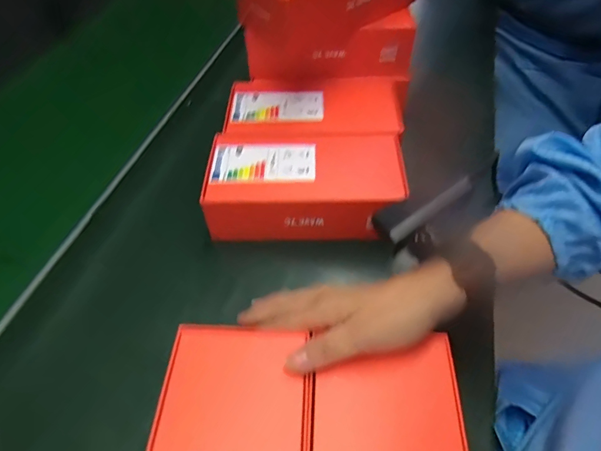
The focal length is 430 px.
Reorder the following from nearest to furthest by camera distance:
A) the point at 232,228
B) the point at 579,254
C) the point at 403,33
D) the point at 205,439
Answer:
the point at 205,439 → the point at 579,254 → the point at 232,228 → the point at 403,33

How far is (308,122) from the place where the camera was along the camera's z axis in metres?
0.442

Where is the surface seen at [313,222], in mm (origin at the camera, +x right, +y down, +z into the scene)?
(12, -3, 396)

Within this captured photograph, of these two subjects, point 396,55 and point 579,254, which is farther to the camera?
point 396,55

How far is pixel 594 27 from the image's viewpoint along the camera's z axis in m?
0.644

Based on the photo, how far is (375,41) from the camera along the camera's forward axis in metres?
0.461

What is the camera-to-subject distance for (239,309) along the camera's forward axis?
36.1cm

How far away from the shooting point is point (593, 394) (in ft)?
0.719

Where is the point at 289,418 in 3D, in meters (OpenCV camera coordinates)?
(-0.007, 0.115, 0.257)

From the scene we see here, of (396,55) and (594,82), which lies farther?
(594,82)

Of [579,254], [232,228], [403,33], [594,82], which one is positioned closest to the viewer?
[579,254]

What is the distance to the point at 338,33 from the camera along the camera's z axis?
0.451 m

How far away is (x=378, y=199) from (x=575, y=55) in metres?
0.548

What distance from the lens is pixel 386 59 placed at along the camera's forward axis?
476 mm

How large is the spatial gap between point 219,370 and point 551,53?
71.9 cm

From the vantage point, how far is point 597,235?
274 mm

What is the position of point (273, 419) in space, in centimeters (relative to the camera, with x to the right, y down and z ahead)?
(-1.6, 11.5, 25.6)

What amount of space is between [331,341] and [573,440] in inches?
5.41

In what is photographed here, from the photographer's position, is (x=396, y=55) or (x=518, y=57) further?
(x=518, y=57)

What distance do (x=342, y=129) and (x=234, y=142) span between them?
10.9 cm

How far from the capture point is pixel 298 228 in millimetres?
401

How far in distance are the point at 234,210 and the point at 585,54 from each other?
2.144 feet

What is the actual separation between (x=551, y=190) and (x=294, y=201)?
0.193m
